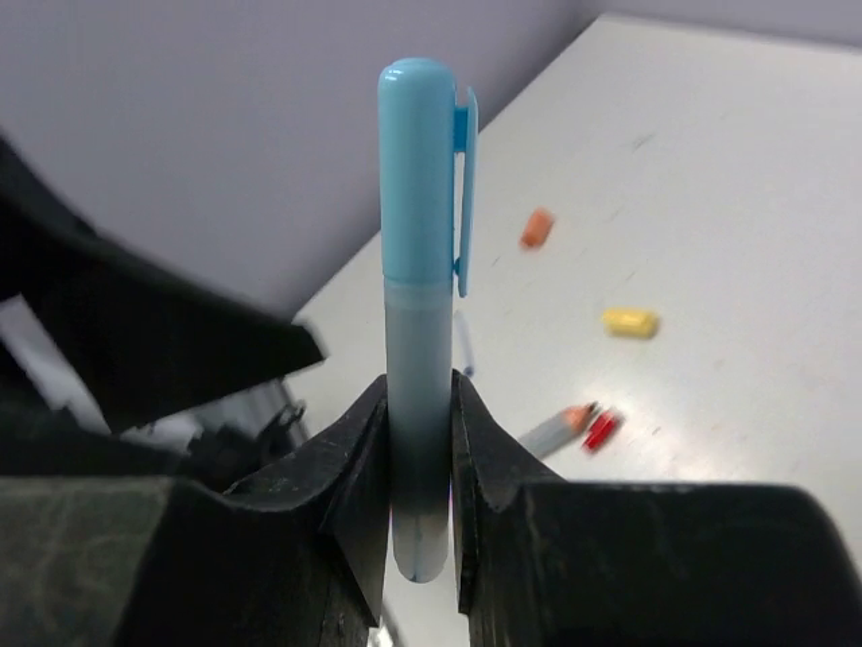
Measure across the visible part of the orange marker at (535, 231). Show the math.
Real size ~ 4.7 cm
Endpoints: (528, 247), (547, 210)
Apparent size = sqrt((547 - 528)**2 + (247 - 210)**2) = 42 px
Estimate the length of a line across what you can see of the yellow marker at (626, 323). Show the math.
Real size ~ 4.7 cm
Endpoints: (604, 323), (657, 323)
Apparent size = 657 - 604 = 53 px
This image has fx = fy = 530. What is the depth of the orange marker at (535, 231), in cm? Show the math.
Distance from the camera = focal length * real size / apparent size = 530 * 4.7 / 42 = 59.3 cm
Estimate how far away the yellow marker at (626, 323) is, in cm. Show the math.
Distance from the camera = focal length * real size / apparent size = 530 * 4.7 / 53 = 47.0 cm
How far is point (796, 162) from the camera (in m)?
0.490
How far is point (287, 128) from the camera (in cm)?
69.8
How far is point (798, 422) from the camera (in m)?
0.383
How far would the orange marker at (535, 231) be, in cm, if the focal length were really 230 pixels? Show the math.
Distance from the camera = focal length * real size / apparent size = 230 * 4.7 / 42 = 25.7 cm
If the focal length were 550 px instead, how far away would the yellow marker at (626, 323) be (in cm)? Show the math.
Distance from the camera = focal length * real size / apparent size = 550 * 4.7 / 53 = 48.8 cm
